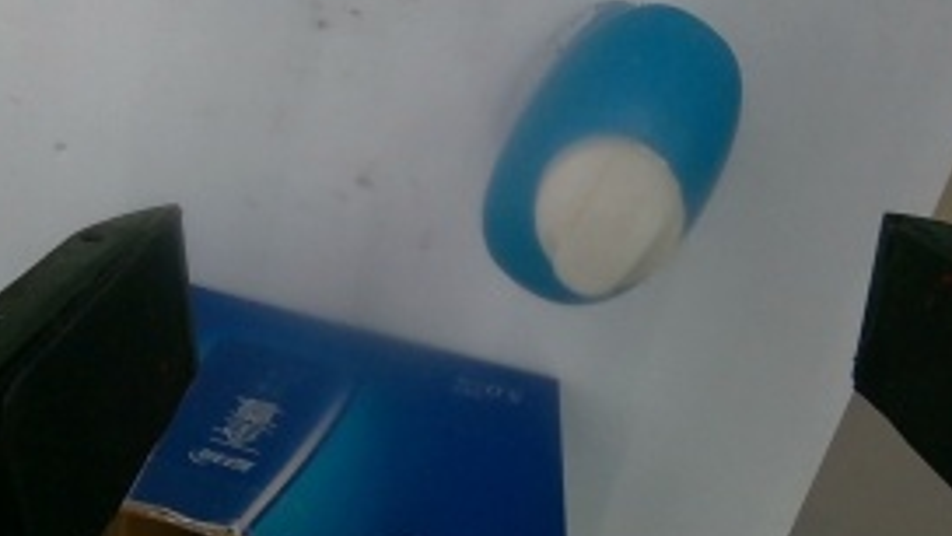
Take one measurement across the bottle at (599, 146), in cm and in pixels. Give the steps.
Actual size ≈ 4.8 cm
Opposite edges: (529, 106), (702, 205)
Size in pixels = √((702 - 529)² + (205 - 106)²) = 199 px
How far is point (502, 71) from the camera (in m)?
0.348
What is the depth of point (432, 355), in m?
0.374
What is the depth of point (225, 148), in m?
0.374
